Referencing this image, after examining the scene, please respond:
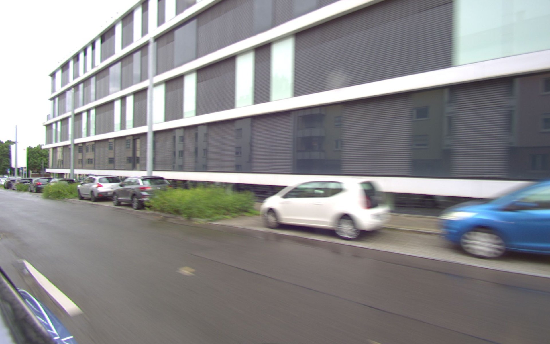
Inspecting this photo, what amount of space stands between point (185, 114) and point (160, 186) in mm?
7670

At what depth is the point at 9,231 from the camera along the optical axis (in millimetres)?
8086

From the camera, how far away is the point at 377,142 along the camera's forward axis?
11156 millimetres

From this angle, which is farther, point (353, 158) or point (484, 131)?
point (353, 158)

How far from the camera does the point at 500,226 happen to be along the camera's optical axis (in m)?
5.06

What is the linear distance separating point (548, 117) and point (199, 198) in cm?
1134

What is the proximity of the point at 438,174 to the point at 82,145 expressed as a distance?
37281mm

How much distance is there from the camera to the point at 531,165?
822cm

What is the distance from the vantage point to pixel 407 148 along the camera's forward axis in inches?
411

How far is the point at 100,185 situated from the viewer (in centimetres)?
1739

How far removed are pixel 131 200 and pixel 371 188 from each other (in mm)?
11486

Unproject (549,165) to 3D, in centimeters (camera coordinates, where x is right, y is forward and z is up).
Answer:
(783, 802, 16)

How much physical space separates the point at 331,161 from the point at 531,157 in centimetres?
642

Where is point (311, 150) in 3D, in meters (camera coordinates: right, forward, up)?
(1.86, 13.08, 0.90)

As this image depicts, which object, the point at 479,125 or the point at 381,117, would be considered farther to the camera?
the point at 381,117

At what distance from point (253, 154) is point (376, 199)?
943 centimetres

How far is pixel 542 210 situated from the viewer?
4.73 metres

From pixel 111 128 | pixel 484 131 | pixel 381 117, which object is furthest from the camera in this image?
pixel 111 128

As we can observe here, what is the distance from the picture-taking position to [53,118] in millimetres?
42762

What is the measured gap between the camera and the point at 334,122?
40.6 ft

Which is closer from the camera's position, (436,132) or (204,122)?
(436,132)

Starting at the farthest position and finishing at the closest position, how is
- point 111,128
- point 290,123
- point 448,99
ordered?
point 111,128, point 290,123, point 448,99

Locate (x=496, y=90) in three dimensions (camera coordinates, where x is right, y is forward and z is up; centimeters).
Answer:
(693, 877, 241)
